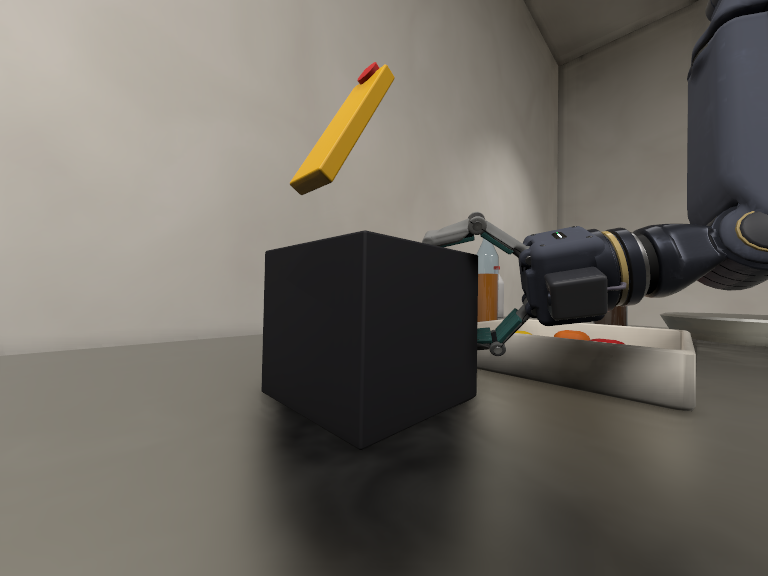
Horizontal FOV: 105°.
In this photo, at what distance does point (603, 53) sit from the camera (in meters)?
2.12

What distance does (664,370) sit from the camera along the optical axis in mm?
250

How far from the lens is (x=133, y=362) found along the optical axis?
37.3 centimetres

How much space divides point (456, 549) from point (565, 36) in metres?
2.95

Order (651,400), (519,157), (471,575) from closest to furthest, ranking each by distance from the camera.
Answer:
(471,575) → (651,400) → (519,157)

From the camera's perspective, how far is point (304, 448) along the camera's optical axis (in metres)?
0.18

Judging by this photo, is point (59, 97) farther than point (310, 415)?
Yes

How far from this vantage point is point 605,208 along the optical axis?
2092 millimetres

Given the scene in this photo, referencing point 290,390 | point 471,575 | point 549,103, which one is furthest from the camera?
point 549,103

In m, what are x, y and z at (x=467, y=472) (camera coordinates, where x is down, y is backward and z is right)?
(0.096, -0.155, 0.043)

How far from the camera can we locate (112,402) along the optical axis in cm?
24.1

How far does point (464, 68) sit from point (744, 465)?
1586 millimetres

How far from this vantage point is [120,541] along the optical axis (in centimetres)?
10.8

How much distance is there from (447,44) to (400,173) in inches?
26.63

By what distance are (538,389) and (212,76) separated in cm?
80.2

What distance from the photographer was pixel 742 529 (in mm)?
120

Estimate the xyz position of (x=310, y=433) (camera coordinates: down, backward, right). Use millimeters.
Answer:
(95, -194, -48)

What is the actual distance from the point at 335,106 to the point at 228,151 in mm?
351

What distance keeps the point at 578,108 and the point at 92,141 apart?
9.266 feet

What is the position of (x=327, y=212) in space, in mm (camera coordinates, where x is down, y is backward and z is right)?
(-206, -810, -154)

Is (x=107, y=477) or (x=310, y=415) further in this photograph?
(x=310, y=415)

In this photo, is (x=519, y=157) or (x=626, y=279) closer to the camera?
(x=626, y=279)

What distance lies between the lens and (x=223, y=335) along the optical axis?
24.65 inches
